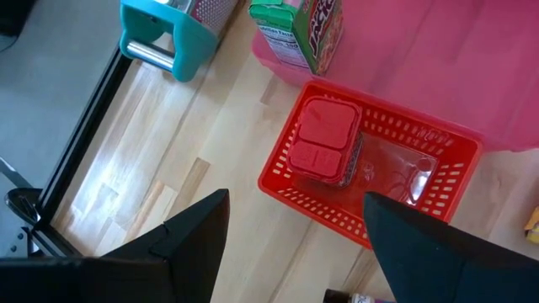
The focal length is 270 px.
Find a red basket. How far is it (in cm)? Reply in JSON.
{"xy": [295, 195], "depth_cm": 26.6}
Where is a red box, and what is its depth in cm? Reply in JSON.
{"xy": [324, 139], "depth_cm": 21.2}
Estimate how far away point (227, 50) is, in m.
0.360
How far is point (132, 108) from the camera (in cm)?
39.7
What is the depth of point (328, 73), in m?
0.310
